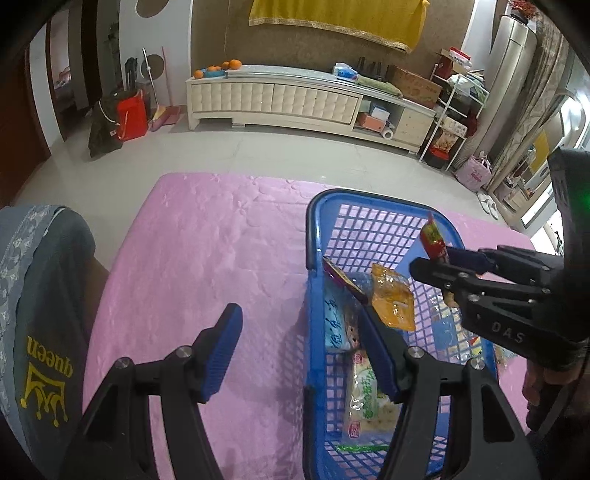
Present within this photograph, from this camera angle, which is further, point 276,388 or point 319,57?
point 319,57

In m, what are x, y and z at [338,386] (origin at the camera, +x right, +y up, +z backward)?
(0.044, -0.152, -0.212)

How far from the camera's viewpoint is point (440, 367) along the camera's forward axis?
0.06 metres

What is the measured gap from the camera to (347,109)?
1185mm

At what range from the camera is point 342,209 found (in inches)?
8.39

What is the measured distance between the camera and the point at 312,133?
1340mm

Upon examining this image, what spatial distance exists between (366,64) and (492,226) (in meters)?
1.39

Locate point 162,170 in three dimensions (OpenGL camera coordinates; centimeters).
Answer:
(-71.1, 40.5, -98.2)

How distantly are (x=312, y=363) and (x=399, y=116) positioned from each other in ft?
5.17

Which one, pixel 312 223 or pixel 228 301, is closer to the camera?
pixel 312 223

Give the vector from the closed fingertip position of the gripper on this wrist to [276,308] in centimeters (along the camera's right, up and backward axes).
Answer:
(-2.5, -3.7, -12.6)

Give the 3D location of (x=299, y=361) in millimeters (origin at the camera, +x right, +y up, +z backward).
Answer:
(2, -124, -224)

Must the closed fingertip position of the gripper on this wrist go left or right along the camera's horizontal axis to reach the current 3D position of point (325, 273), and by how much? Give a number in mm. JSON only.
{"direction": "right", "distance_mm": 26}

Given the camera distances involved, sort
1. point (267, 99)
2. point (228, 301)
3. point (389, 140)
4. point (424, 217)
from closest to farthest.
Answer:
point (424, 217)
point (228, 301)
point (267, 99)
point (389, 140)

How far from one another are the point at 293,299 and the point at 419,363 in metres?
0.21

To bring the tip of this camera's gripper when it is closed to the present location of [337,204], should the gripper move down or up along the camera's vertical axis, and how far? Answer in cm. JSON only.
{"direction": "up", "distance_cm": 7.5}

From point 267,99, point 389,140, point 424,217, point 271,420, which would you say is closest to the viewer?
point 271,420

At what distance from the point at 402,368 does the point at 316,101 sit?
141.6cm

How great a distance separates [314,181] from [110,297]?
0.99 metres

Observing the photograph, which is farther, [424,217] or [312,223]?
[424,217]

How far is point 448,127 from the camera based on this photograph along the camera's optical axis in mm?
1135

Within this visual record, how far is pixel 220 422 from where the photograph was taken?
17.0 centimetres

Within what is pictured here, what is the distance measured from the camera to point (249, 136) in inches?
48.20

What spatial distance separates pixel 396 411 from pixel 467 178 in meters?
1.81

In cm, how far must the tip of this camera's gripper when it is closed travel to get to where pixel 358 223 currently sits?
12.9

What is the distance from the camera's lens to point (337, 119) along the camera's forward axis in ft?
4.08

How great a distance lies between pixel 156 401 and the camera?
166 millimetres
